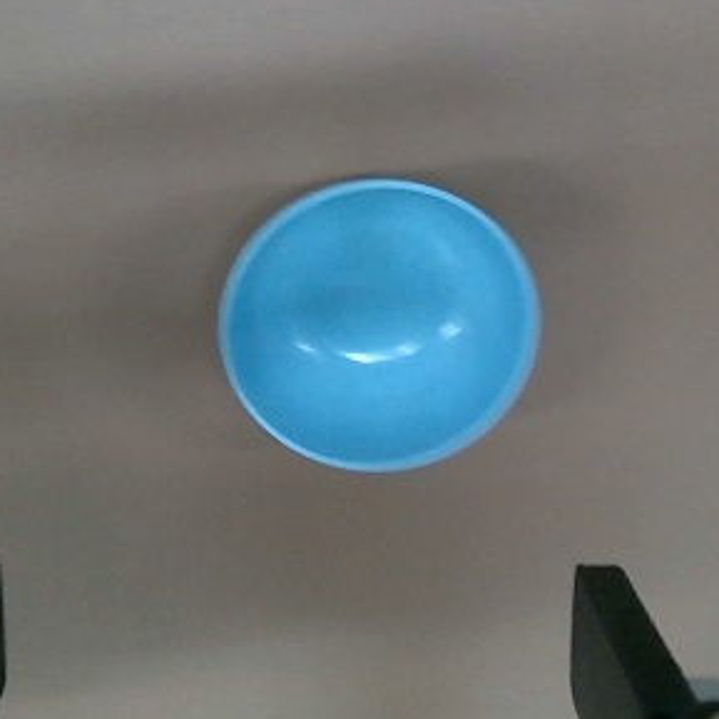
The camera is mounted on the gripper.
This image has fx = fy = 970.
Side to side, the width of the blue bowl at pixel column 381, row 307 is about 0.136 m.
